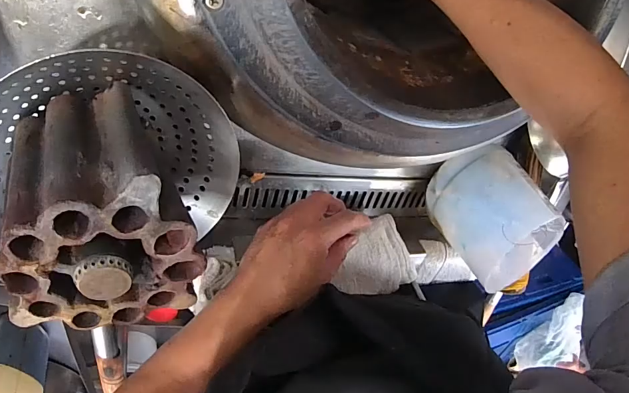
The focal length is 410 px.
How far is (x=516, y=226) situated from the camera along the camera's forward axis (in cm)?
44.6

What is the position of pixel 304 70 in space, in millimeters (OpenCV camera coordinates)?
(-7, -87, 274)

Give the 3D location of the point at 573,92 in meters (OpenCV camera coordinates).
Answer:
(0.179, -0.065, 0.233)

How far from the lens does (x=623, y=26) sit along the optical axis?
17.61 inches

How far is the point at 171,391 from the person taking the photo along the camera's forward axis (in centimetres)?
32.4

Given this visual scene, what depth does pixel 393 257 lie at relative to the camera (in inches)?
19.72

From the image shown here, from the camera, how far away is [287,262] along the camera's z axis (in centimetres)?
34.7

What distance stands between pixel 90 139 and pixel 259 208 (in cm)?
27.6

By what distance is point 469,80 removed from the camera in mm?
364

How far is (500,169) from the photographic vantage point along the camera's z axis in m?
0.474

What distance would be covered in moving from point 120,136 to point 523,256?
54.5 centimetres

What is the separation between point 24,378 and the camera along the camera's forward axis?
37.4 centimetres

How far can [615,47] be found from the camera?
1.527ft

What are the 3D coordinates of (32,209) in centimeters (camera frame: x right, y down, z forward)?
(-16.7, 1.5, 20.2)

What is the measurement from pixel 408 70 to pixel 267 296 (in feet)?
0.804

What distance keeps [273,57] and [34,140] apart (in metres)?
0.192
